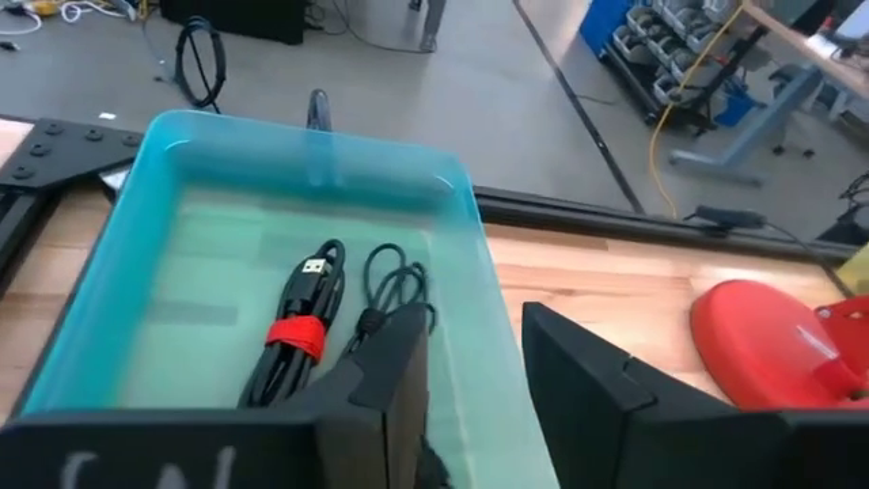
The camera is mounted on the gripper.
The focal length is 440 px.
How much reach is still needed along the approach axis to get level with the translucent teal plastic bin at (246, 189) (inches)? A rough figure will do.
About 8 in.
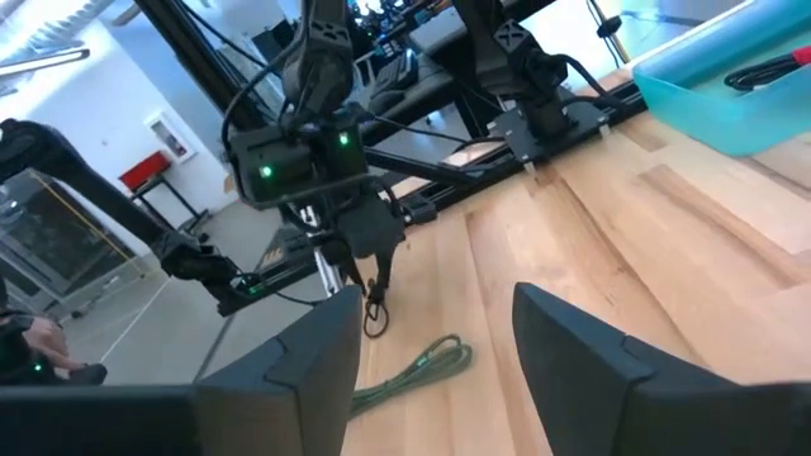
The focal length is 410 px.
How much reach is still needed along the approach axis to get level with the teal bin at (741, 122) (inches)? A rough figure will do.
About 11 in.
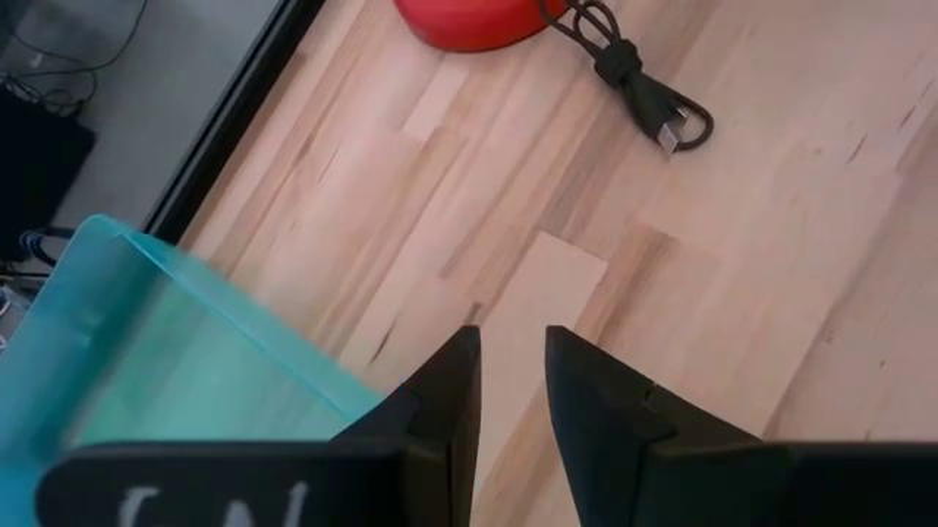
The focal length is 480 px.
How much reach is still needed along the approach axis to get level with the translucent teal plastic bin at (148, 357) (inches)? A rough figure will do.
About 8 in.
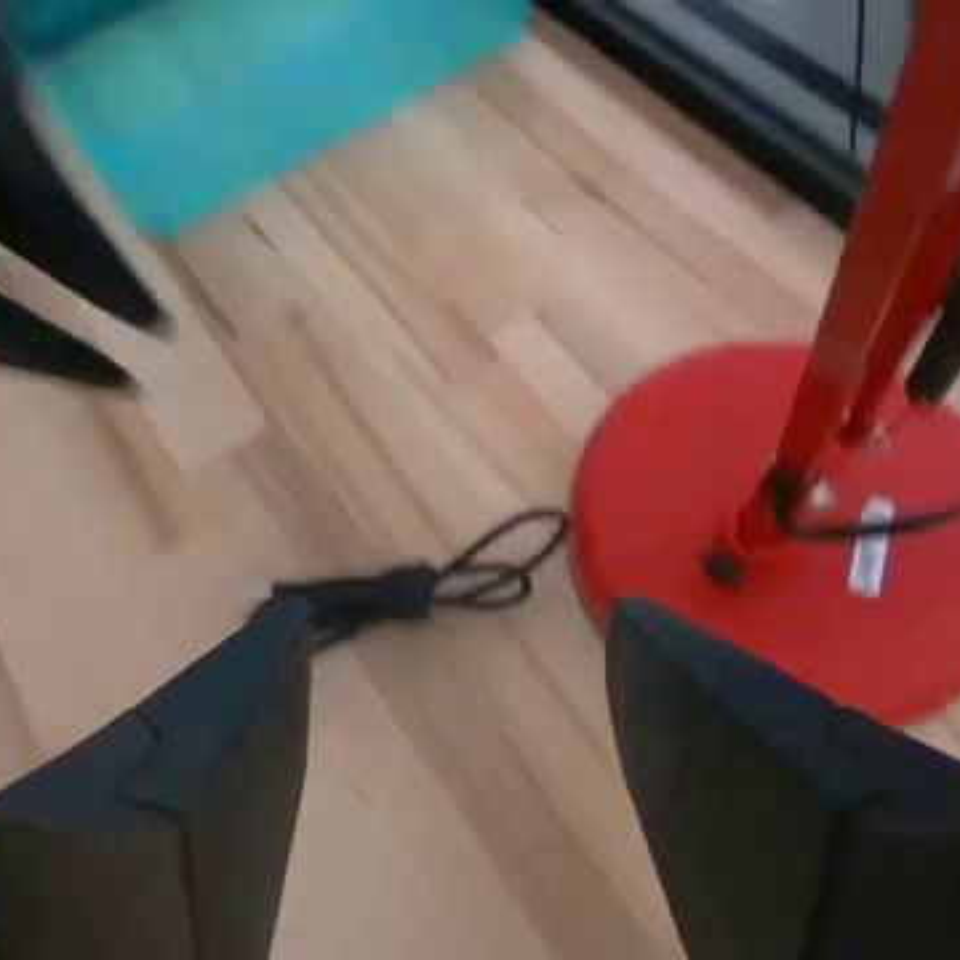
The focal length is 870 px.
How much reach is still needed along the approach axis to get level with the blue bin at (206, 89) (inches)? A rough figure will do.
About 16 in.
